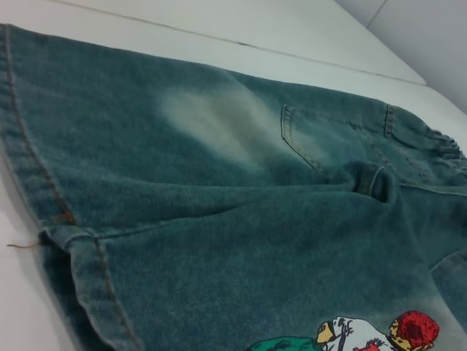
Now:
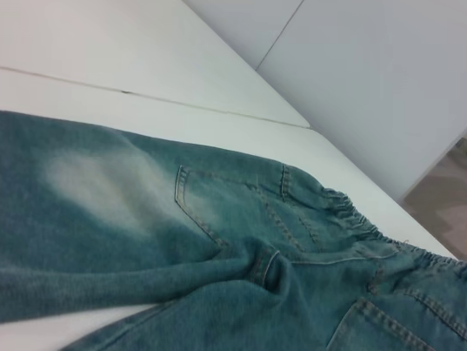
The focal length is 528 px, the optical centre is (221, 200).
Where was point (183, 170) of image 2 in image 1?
[286, 109]
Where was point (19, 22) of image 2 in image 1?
out of view
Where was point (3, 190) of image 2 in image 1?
[126, 121]
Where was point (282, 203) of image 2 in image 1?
[388, 143]
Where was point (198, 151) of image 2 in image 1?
[301, 91]
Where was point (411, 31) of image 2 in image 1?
out of view
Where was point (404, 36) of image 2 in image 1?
out of view
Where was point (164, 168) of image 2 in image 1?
[269, 107]
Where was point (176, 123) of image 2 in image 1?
[274, 65]
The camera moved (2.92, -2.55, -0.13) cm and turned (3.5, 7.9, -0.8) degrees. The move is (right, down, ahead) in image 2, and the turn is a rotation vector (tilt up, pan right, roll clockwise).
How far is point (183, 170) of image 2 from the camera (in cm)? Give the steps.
Match in image 1: (286, 109)
Lens distortion: small
With the camera's turn undone = (286, 109) rotated by (-3.5, -7.9, 0.8) degrees = (214, 143)
Disparity in x = 214 - 183 = 31 px
Pixels from centre = 214 - 221 = -7 px
Depth = (focal length · move right - pixels from centre · move ahead) / disparity = (528 · 2.92 - (-7) · (-0.13)) / 31 = (1541.76 - 0.91) / 31 = 1540.85 / 31 = 49.7 cm
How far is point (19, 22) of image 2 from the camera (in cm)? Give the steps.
Match in image 1: out of view, so can't triangulate
Depth by eye ≈ 56.2 cm
